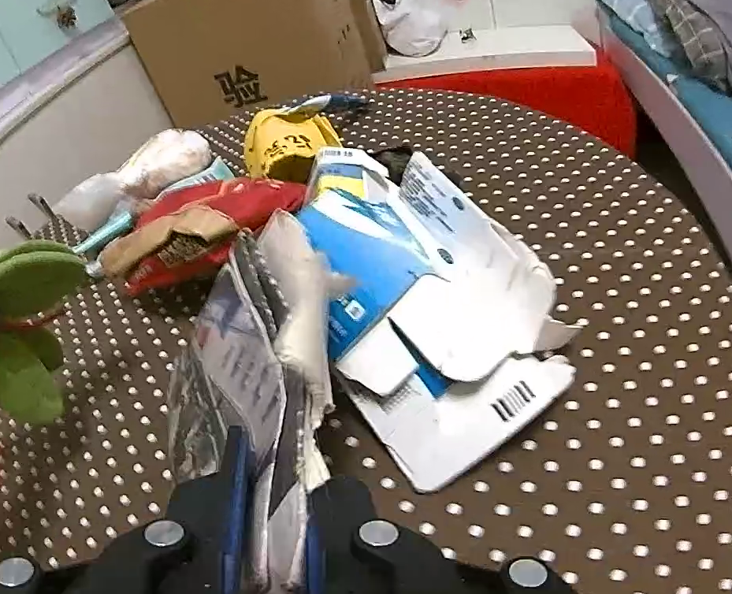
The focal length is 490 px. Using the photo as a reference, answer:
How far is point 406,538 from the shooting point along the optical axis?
7.5 centimetres

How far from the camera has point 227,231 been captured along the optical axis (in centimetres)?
21.1

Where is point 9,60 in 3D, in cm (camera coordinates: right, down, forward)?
(-70.1, -51.1, 71.2)

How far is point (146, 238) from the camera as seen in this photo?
218 mm

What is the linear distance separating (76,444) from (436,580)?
0.707 feet

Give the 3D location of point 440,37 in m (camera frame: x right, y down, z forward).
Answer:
(0.272, -0.823, 1.390)

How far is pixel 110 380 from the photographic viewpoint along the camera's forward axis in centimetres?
23.5

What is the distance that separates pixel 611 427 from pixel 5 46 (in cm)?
112.5

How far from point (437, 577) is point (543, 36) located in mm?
1636

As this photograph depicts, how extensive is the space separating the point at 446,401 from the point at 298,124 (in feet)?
0.724

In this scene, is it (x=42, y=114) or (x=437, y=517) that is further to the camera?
(x=42, y=114)

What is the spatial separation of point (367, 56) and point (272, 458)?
4.598ft

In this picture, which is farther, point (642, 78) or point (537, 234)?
point (642, 78)

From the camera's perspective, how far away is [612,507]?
0.142 meters

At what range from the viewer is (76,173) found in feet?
2.698

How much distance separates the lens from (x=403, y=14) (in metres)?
1.282

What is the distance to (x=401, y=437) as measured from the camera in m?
0.173

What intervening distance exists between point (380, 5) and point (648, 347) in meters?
1.429

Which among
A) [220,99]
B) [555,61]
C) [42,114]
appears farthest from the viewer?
[555,61]

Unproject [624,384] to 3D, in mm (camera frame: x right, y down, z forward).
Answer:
(106, 33, 174)

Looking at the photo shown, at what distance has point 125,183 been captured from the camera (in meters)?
0.320

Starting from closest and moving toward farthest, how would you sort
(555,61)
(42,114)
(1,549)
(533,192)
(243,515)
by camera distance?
(243,515)
(1,549)
(533,192)
(42,114)
(555,61)

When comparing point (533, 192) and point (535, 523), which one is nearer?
point (535, 523)
